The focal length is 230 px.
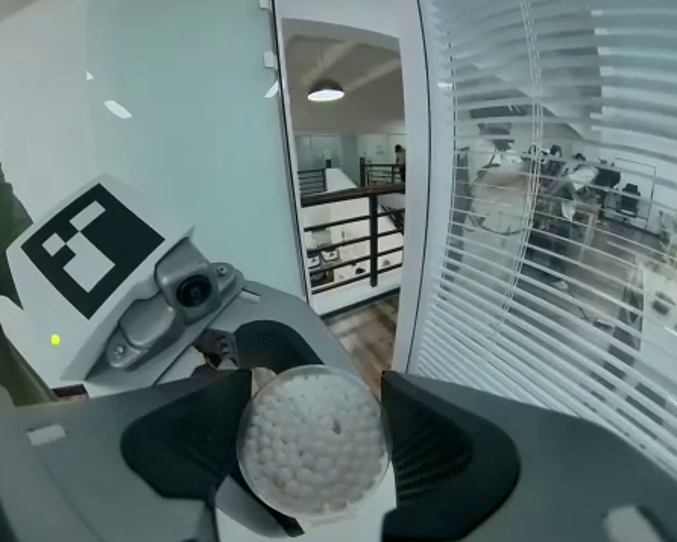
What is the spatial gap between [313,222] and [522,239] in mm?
1552

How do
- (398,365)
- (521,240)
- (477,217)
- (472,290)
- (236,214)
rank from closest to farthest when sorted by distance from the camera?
(521,240), (477,217), (472,290), (398,365), (236,214)

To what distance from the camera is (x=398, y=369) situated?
0.586 meters

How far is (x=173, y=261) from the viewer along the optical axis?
90 millimetres

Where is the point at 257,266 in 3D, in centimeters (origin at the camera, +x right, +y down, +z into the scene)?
(-47.2, -2.5, 128.1)

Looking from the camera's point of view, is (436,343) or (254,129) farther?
(254,129)

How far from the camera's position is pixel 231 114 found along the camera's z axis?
35.80 inches

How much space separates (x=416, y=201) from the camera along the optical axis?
393mm

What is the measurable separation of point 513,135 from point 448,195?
147mm

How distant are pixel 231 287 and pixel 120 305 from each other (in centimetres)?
5.9

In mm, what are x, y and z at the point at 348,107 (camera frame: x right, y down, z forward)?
(182, -2450, 2989)

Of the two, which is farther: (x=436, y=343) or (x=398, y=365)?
(x=398, y=365)

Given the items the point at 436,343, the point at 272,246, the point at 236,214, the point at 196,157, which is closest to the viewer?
the point at 436,343

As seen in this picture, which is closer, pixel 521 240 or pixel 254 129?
pixel 521 240

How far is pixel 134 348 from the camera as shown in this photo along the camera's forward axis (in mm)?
79

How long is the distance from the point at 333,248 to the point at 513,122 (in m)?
1.563

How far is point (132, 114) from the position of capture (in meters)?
0.699

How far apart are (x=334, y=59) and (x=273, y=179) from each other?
2.983m

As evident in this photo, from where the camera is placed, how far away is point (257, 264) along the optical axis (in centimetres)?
127.7

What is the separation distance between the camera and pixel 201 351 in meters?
0.109

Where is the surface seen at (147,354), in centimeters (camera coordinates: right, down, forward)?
(-8.8, 4.0, 8.4)

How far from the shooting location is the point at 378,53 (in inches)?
105.70

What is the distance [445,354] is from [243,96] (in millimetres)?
1313
